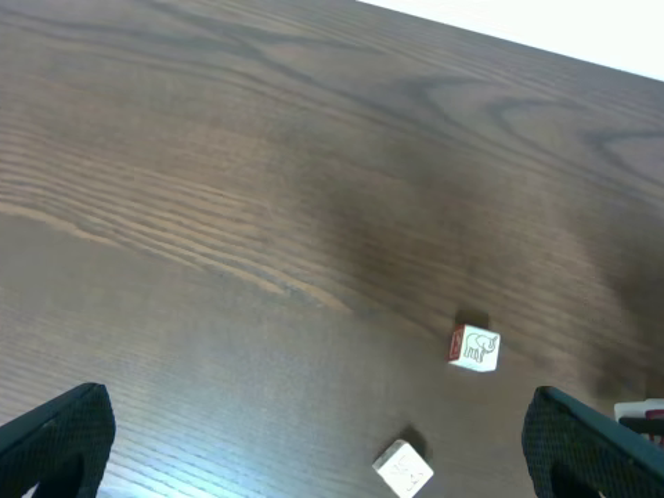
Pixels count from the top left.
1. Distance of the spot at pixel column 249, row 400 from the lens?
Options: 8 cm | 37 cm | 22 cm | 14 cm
37 cm
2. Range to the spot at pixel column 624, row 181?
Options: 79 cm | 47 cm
47 cm
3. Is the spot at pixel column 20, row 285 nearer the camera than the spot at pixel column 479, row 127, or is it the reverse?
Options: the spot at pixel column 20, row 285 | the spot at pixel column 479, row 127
the spot at pixel column 20, row 285
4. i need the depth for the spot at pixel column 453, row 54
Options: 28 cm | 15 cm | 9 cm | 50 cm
50 cm
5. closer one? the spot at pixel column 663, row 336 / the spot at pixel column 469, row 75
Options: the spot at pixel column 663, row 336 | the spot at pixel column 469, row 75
the spot at pixel column 663, row 336
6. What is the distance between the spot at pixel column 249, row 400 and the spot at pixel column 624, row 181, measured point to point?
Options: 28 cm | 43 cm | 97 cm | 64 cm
43 cm
